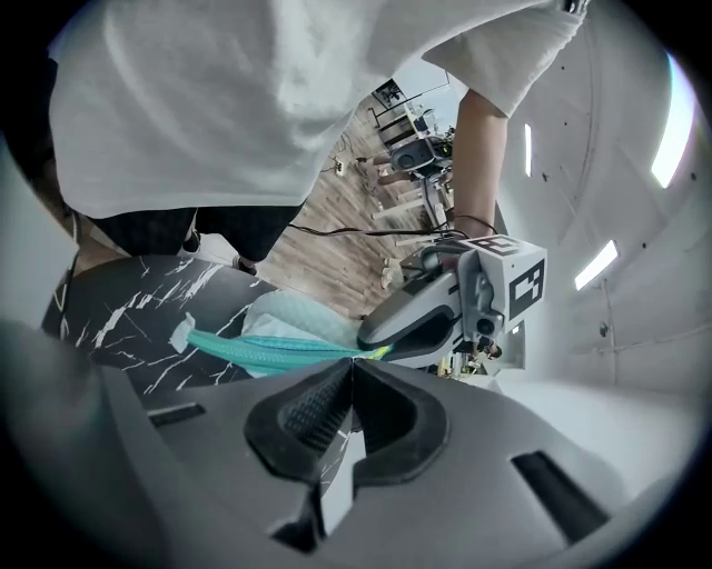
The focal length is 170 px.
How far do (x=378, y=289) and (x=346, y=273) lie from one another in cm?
60.6

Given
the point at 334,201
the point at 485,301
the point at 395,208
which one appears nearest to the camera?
the point at 485,301

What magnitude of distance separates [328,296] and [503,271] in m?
1.343

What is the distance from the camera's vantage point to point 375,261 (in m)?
2.093

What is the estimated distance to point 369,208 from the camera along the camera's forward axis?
2167 mm

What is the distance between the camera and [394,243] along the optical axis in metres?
2.637

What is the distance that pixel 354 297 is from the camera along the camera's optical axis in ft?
5.479

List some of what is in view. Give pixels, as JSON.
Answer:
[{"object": "pale teal pouch", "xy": [292, 320]}]

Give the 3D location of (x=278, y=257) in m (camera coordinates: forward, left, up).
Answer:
(1.077, 0.521, 0.156)

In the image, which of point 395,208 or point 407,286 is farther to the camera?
point 395,208

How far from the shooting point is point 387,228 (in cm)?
251.9

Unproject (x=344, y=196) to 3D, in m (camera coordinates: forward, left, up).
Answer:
(1.751, 0.124, 0.936)

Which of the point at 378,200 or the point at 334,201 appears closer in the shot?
the point at 334,201

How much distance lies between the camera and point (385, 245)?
2.372 metres

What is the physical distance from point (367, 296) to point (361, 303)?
161mm

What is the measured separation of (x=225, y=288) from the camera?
25.1 centimetres

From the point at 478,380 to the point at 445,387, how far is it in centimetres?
375.9

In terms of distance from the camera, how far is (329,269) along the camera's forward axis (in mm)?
1449
